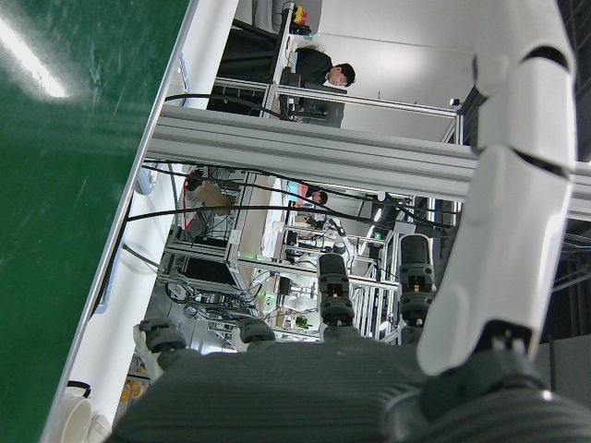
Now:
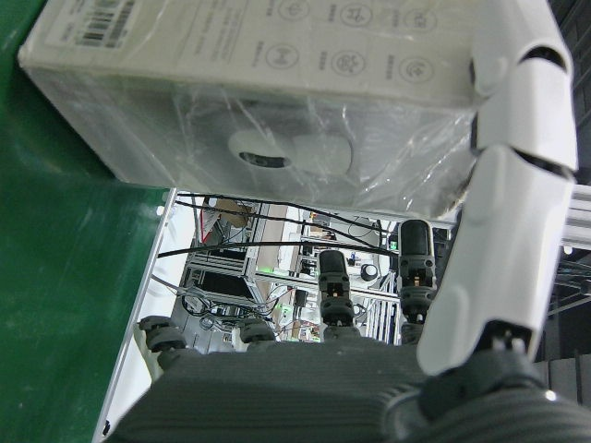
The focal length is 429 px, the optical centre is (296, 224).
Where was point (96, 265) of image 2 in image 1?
[69, 193]
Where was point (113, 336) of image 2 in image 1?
[85, 262]
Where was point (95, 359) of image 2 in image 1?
[69, 277]
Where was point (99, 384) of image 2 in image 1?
[73, 301]
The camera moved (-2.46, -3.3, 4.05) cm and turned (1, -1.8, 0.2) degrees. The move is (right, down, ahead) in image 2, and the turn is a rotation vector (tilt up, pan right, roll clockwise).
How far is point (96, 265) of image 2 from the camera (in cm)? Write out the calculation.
Match in image 1: (69, 193)
Lens distortion: small
Corrected for the turn = (69, 193) rotated by (-1, 1.8, -0.2) degrees = (86, 202)
Shift in y = 202 - 265 = -63 px
Pixels from centre = 202 - 224 = -22 px
Depth = (focal length * move down - pixels from centre * move ahead) / shift = (429 * (-3.3) - (-22) * 4.05) / (-63) = (-1415.7 - (-89.1)) / (-63) = -1326.6 / (-63) = 21.1 cm
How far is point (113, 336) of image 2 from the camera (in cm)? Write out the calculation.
Match in image 1: (85, 262)
Lens distortion: small
Corrected for the turn = (85, 262) rotated by (-1, 1.8, -0.2) degrees = (101, 270)
Shift in y = 270 - 336 = -66 px
Pixels from centre = 270 - 224 = 46 px
Depth = (focal length * move down - pixels from centre * move ahead) / shift = (429 * (-3.3) - 46 * 4.05) / (-66) = (-1415.7 - 186.3) / (-66) = -1602 / (-66) = 24.3 cm
